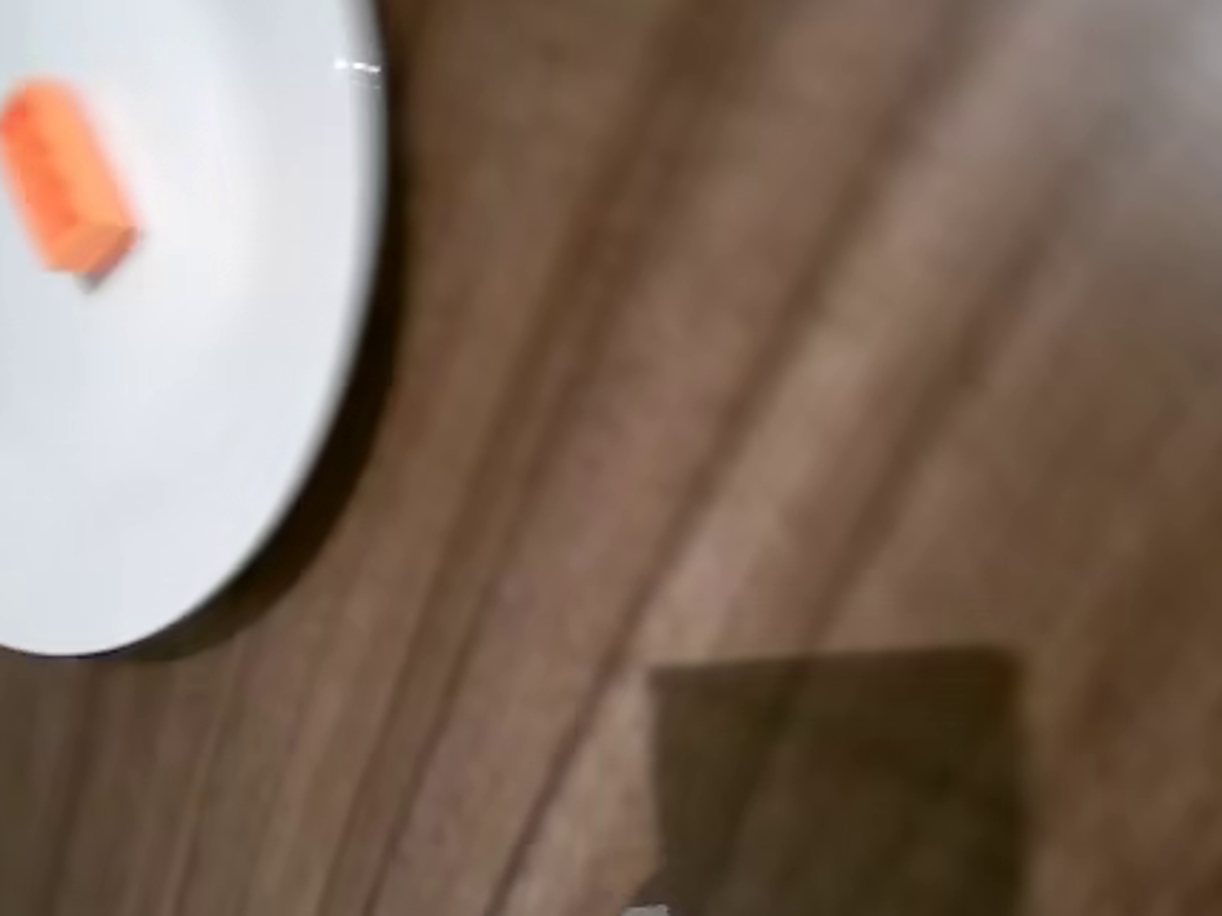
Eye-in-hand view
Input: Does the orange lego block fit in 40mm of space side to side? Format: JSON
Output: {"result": true}
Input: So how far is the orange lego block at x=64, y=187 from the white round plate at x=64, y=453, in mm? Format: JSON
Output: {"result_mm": 56}
